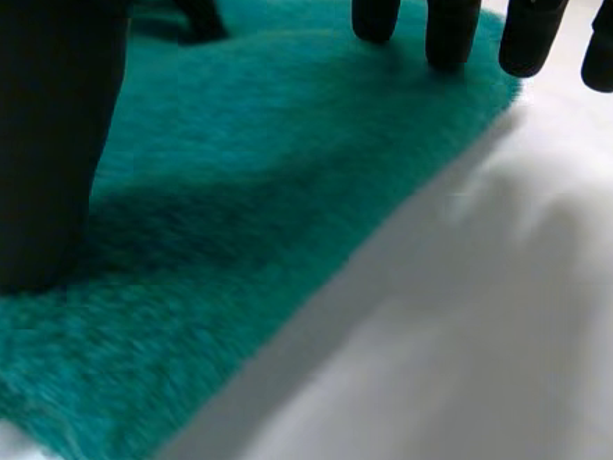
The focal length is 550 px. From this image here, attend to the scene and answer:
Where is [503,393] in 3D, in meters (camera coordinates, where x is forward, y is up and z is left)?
(0.135, -0.042, -0.051)

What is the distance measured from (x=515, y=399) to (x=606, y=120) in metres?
0.179

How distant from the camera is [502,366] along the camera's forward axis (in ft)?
0.465

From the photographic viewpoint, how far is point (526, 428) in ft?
0.417

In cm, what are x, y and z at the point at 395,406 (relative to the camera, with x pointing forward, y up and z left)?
(13.3, -4.4, -2.2)

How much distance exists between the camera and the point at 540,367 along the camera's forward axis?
0.461 feet

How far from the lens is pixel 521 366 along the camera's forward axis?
0.141m

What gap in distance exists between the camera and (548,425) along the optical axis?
0.127 metres

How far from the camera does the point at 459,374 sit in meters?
0.140

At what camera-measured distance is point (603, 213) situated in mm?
192

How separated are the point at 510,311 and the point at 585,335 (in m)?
0.022

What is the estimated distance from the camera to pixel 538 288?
0.163 m

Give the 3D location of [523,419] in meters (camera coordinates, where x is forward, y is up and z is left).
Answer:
(0.129, -0.047, -0.054)

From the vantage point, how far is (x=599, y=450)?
121 millimetres
